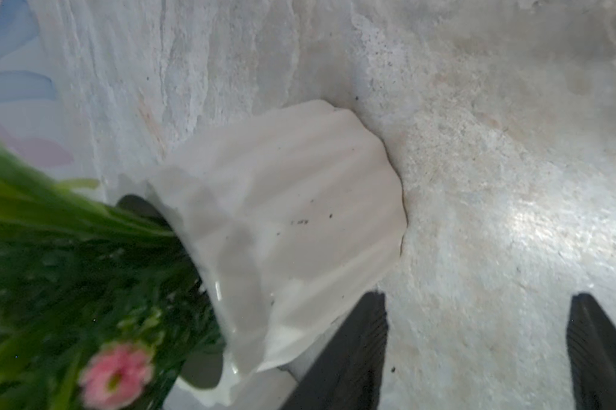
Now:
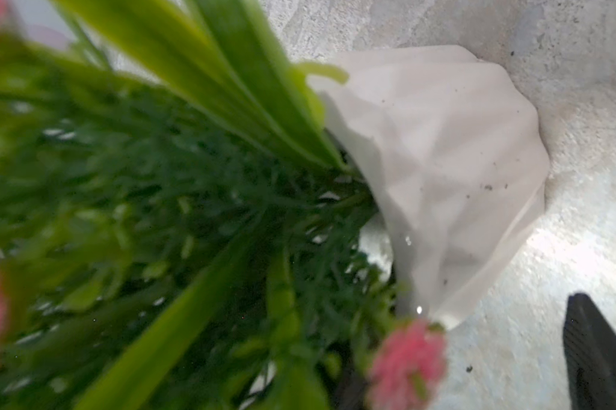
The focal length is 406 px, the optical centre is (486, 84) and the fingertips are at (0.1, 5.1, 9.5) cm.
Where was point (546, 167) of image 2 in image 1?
[398, 187]
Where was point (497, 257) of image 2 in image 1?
[332, 277]
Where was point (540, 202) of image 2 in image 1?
[398, 218]
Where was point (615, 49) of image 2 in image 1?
[419, 82]
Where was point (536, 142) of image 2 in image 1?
[384, 169]
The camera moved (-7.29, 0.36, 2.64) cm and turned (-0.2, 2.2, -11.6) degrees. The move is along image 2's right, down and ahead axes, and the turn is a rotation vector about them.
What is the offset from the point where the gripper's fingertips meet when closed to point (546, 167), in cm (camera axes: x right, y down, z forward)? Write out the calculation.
Match in image 1: (398, 187)
Lens distortion: small
With the camera's turn undone = (398, 187) rotated by (0.2, -2.2, 11.6) degrees = (363, 165)
Shift in x = 363 − 546 = -183 px
Pixels from centre = 363 − 486 = -123 px
Depth = (focal length × move right − pixels from centre × move ahead) ÷ shift = (406 × (-7.29) − (-123) × 2.64) ÷ (-183) = (-2959.74 − (-324.72)) ÷ (-183) = -2635.02 ÷ (-183) = 14.4 cm
Right of the camera ≈ 2.1 cm
Down from the camera ≈ 2.7 cm
From the fingertips = (right, down, depth) − fingertips = (2.1, 2.7, 14.4) − (0.1, 5.1, 9.5) = (2.0, -2.4, 4.9) cm
Between the fingers? no
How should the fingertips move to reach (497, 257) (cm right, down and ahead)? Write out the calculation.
Match in image 1: (332, 277)
Lens distortion: small
With the camera's turn undone = (332, 277) rotated by (0.2, -2.2, 11.6) degrees = (278, 242)
Shift in x = 278 − 497 = -219 px
Pixels from centre = 278 − 486 = -208 px
Depth = (focal length × move right − pixels from centre × move ahead) ÷ shift = (406 × (-7.29) − (-208) × 2.64) ÷ (-219) = (-2959.74 − (-549.12)) ÷ (-219) = -2410.62 ÷ (-219) = 11.0 cm
Right of the camera ≈ 0.3 cm
Down from the camera ≈ 4.4 cm
From the fingertips = (right, down, depth) − fingertips = (0.3, 4.4, 11.0) − (0.1, 5.1, 9.5) = (0.2, -0.7, 1.5) cm
Between the fingers? no
